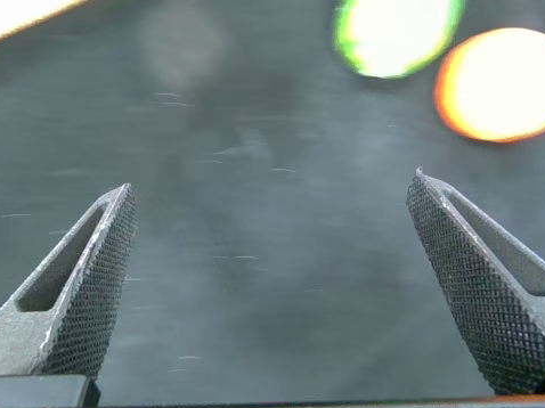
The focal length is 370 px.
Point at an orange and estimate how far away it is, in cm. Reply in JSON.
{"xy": [506, 78], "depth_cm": 24.1}
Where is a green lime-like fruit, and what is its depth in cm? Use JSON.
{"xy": [392, 33], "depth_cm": 22.0}
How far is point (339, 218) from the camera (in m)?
0.258
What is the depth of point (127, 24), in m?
0.226
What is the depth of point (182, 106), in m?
0.233
